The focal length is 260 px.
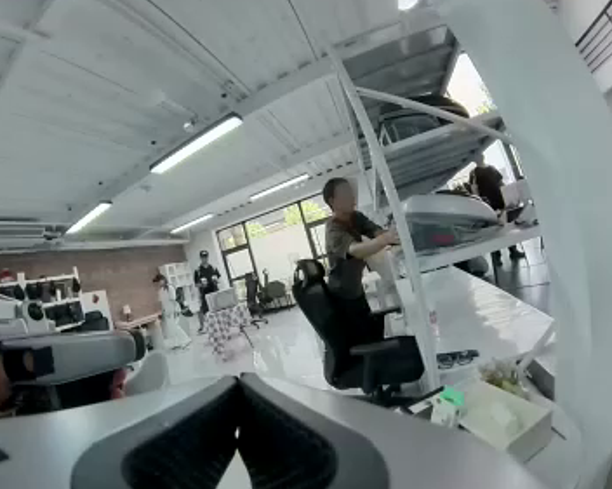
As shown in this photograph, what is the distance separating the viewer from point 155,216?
4733mm

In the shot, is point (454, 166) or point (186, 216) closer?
point (454, 166)

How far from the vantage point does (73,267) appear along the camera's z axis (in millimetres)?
3618

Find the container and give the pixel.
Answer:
(503,416)

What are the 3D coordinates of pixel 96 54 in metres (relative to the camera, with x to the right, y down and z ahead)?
(-1.447, -1.434, 1.284)

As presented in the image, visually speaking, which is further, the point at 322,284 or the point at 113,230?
the point at 113,230

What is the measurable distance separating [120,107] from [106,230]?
3427 millimetres

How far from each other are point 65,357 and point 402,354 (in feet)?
4.858

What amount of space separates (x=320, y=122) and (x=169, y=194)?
2.755 metres

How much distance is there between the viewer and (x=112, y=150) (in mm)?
2419

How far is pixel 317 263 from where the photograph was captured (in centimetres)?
185.1

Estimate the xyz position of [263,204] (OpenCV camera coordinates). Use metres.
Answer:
(-0.806, -0.777, 4.992)

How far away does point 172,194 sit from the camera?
4.136 m

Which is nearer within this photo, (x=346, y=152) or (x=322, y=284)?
(x=322, y=284)

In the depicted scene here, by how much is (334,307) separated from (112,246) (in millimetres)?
4658

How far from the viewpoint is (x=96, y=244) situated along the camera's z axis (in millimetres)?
3947

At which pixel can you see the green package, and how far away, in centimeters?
(447, 406), 50.6 centimeters

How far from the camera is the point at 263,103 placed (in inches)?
98.39

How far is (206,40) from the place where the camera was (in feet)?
5.459
